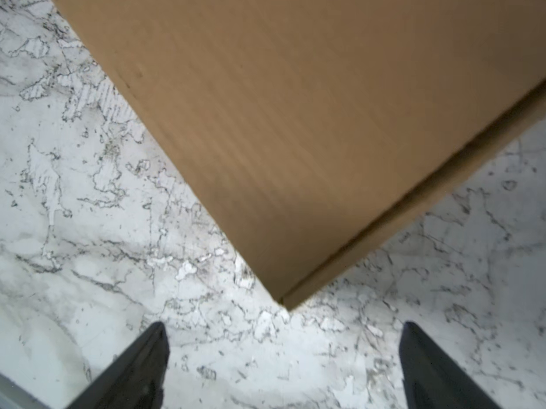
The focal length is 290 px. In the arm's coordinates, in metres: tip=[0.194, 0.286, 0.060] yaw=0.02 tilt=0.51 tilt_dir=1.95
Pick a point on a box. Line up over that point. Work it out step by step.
Box: at (311, 81)
Where the gripper would land: (309, 288)
Error right in the picture ≈ 0.008 m
Error up in the picture ≈ 0.076 m
Picture right, in the arm's axes = (cos(yaw), sin(yaw)) = (cos(0.02), sin(0.02)) = (1.000, 0.020)
Picture up, in the arm's axes = (-sin(yaw), cos(yaw)) = (-0.020, 1.000)
Move = error right × picture right + error up × picture up = 0.008 × (1.000, 0.020) + 0.076 × (-0.020, 1.000) = (0.006, 0.076) m
New position = tip + move = (0.194, 0.286) + (0.006, 0.076) = (0.200, 0.362) m
Distance to move = √(0.006² + 0.076²) = 0.076 m
Lined up before the move (within 0.02 m)? 0.076 ≥ 0.02, so no
